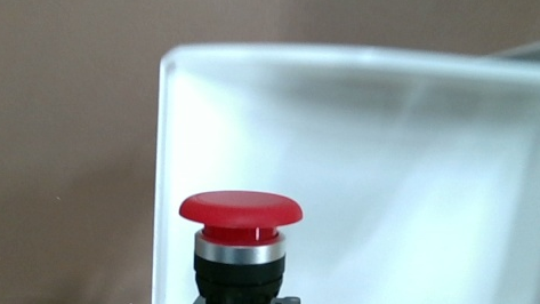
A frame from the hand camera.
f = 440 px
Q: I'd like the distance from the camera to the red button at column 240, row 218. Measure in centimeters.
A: ~13.0 centimetres.
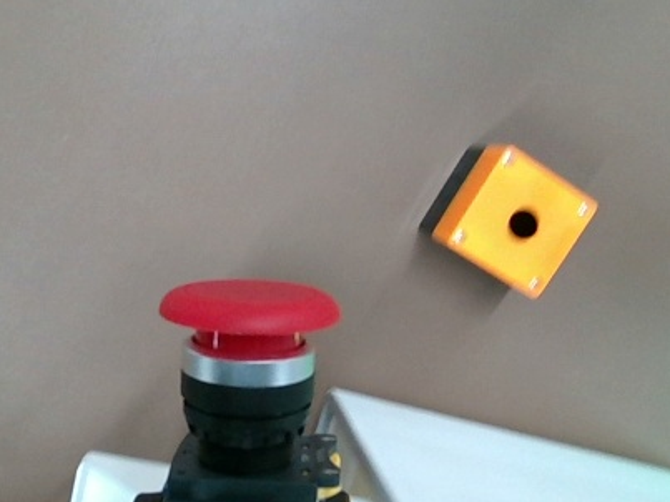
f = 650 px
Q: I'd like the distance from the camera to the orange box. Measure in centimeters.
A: ~41.9 centimetres.
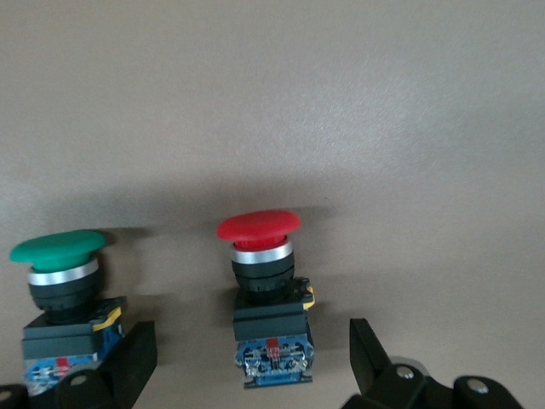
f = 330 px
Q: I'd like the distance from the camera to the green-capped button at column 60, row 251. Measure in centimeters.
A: ~14.9 centimetres.
